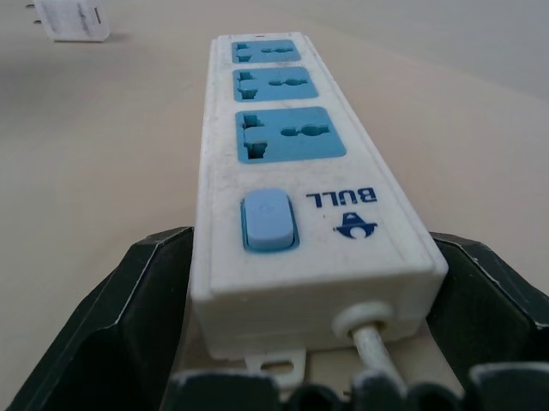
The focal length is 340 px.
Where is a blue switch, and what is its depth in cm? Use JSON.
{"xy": [269, 229], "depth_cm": 7.4}
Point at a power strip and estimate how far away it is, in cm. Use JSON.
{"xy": [315, 250], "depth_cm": 7.3}
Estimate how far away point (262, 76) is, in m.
0.137
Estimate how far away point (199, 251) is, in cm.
7.4
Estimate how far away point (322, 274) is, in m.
0.069
